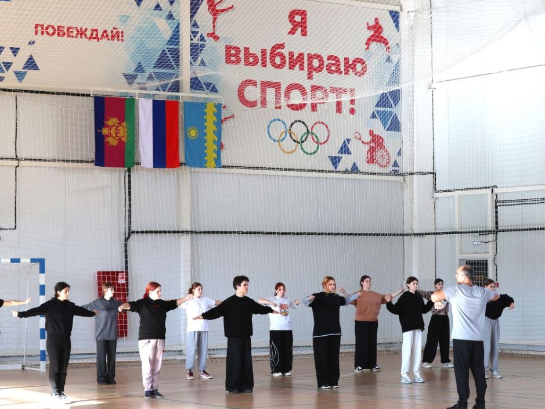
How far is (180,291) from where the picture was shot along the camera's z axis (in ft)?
70.6

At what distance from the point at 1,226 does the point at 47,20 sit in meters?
4.64

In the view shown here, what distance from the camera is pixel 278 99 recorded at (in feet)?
75.5

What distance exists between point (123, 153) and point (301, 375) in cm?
669

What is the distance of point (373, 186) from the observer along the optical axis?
78.7 feet

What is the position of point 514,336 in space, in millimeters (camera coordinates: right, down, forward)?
(5952, 3234, 22323)

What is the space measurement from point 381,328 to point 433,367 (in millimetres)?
5052

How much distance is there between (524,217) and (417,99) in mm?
4403

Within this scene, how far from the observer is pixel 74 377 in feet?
58.0

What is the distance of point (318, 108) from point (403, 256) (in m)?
4.55

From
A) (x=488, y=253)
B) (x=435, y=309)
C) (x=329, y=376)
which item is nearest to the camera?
(x=329, y=376)

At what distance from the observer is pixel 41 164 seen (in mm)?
20377

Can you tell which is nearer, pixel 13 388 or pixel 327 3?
pixel 13 388

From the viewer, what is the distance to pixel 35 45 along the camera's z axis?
66.9 feet

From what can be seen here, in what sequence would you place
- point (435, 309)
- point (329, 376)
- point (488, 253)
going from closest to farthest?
1. point (329, 376)
2. point (435, 309)
3. point (488, 253)

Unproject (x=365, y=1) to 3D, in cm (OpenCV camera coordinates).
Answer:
(241, -526, 2384)

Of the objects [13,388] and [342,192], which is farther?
[342,192]

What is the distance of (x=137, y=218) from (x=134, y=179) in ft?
2.90

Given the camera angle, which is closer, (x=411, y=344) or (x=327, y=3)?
(x=411, y=344)

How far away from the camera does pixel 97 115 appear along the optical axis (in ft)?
66.9

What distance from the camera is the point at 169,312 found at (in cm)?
2172

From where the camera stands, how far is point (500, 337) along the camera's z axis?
900 inches

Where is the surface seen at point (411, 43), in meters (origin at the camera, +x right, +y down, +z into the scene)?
(3.53, -4.08, 23.18)
